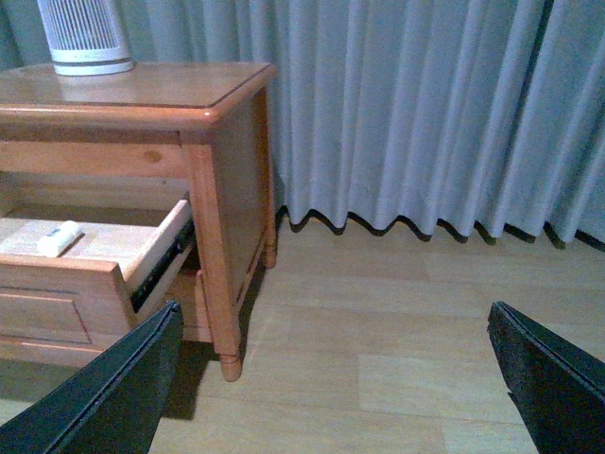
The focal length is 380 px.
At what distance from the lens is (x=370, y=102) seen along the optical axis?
0.958 meters

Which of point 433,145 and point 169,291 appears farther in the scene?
point 433,145

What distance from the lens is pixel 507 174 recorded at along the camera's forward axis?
99.5 centimetres

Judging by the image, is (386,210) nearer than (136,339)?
No

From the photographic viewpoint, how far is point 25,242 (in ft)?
1.764

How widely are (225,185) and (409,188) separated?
0.701m

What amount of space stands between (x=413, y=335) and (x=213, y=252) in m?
0.503

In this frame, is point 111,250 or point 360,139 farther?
point 360,139

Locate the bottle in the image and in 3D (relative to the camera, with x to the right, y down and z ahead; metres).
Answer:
[57, 239], at (-0.333, 0.011, 0.506)

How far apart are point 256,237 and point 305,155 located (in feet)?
1.240

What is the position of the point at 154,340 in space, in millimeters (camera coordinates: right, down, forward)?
(-33, 24, 84)

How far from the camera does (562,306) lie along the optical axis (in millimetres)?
885

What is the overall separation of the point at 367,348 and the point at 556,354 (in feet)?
2.404

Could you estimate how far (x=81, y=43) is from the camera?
611mm

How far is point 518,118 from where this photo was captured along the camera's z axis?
925 mm

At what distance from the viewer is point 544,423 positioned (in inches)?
3.21

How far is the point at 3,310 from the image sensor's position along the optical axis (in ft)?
1.229

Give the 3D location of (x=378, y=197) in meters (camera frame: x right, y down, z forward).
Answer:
(0.215, -0.097, 1.070)
